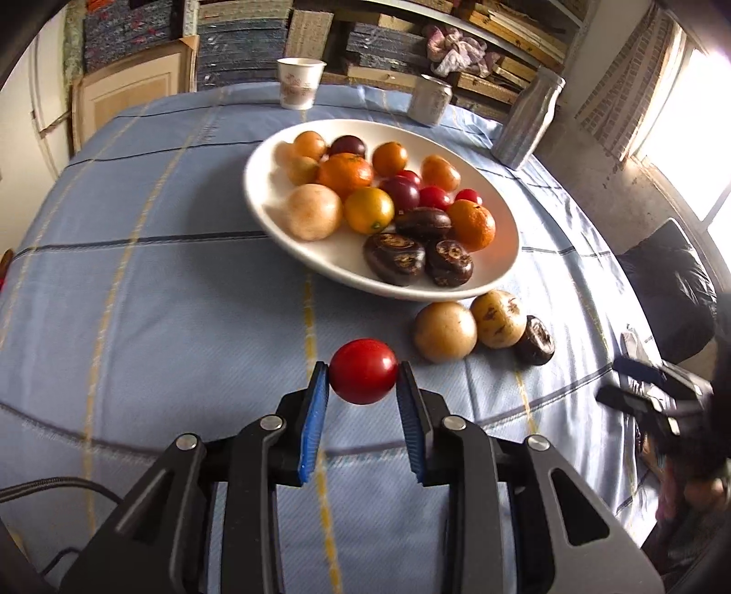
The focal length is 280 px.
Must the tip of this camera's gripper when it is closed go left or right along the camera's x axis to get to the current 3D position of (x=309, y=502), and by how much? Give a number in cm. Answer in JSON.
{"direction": "left", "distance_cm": 2.8}

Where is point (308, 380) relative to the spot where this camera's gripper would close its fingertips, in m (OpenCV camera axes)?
(-0.031, 0.012, 0.029)

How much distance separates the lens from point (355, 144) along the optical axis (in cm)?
23.7

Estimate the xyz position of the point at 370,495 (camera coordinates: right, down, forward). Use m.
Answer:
(0.005, 0.108, 0.130)

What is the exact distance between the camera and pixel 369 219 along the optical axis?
192mm

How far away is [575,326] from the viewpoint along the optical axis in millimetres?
238

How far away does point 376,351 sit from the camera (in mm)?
116

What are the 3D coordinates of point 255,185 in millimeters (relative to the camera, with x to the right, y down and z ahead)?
(-82, -90, 193)

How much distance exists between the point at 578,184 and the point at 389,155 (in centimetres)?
157.9

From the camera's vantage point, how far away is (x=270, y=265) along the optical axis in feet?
0.643

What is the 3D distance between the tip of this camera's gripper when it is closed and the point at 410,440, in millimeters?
50

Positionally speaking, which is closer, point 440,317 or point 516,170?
point 440,317

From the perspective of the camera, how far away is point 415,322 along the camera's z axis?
0.584 feet

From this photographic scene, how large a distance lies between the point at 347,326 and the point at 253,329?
0.200 ft

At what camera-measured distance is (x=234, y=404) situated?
0.141 meters

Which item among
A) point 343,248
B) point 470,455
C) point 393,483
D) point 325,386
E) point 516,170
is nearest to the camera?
point 470,455

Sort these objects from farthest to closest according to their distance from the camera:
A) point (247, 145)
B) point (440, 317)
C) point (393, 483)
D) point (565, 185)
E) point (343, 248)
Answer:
point (565, 185), point (247, 145), point (343, 248), point (440, 317), point (393, 483)

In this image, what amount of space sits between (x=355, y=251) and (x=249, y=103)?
38.3cm

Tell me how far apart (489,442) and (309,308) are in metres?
0.142

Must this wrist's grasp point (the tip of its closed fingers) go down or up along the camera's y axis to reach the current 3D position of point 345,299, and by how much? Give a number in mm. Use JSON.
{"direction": "up", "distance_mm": 37}

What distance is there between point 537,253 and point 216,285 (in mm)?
333

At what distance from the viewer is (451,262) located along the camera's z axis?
0.625 feet

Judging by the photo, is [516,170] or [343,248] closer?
[343,248]

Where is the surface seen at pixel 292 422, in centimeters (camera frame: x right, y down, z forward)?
(-2.1, 3.8, 8.0)

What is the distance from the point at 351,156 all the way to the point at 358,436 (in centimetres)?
21.0

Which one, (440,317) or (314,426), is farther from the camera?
(440,317)

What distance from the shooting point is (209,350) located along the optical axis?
153 mm
